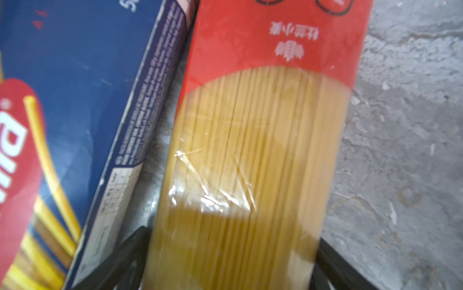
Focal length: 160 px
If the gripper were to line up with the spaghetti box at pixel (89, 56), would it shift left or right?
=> Left.
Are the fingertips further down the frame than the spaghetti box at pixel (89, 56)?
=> Yes.
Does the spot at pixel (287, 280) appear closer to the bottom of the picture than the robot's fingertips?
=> Yes.
